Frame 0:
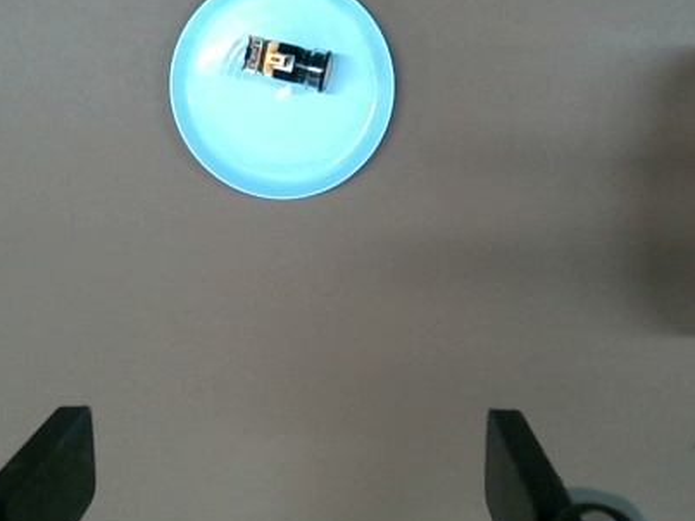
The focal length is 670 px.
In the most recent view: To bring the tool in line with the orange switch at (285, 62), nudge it left.
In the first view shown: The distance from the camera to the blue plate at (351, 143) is 56.8 cm.
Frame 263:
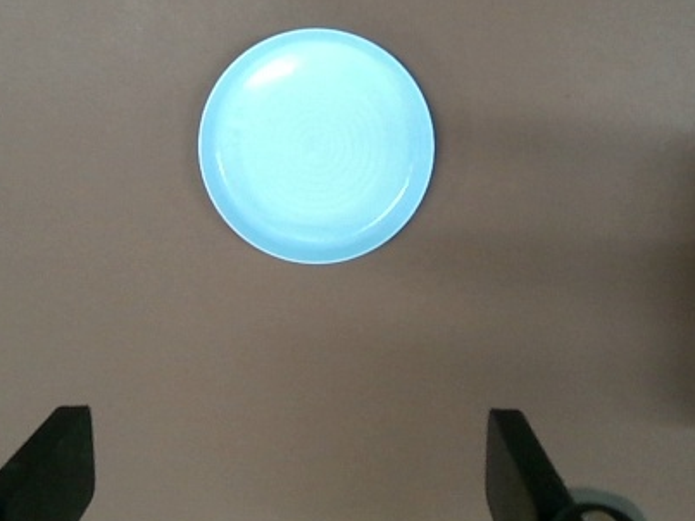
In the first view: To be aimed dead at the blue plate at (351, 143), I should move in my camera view up.
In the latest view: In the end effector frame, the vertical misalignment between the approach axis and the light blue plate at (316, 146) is 6.8 cm up.
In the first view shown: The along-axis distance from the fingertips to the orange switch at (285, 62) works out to 37.7 cm.
